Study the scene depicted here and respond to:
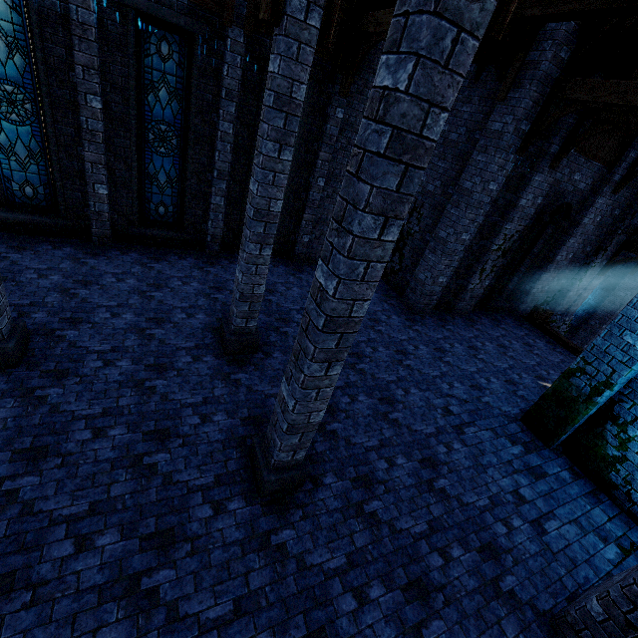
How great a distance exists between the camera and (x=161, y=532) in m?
3.95

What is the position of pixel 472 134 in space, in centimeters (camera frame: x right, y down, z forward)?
(446, -539, 930)

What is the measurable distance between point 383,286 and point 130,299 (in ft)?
27.8

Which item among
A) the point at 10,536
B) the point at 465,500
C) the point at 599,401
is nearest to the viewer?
the point at 10,536

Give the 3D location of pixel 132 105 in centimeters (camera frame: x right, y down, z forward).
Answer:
(-445, -510, 760)

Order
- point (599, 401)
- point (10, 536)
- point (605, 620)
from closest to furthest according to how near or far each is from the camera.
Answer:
point (10, 536), point (605, 620), point (599, 401)

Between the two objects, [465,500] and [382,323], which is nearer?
[465,500]

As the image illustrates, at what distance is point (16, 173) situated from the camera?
7820mm

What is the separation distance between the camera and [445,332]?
1058cm

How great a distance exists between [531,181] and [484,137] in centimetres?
213

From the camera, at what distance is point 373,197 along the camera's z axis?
99.0 inches

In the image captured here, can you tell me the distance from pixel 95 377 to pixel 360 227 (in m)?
5.36

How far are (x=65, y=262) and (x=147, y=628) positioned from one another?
312 inches

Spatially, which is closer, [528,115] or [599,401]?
[599,401]

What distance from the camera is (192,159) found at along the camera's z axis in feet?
28.9

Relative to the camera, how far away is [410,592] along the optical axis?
4.17 metres

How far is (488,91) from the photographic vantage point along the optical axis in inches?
348

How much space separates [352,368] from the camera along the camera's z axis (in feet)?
25.1

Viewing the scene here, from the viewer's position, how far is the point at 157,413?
207 inches

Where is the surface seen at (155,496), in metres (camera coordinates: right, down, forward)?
(-2.18, 2.37, 4.25)

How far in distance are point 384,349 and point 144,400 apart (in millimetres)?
5818

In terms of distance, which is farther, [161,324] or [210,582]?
[161,324]

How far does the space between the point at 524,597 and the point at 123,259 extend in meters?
10.8
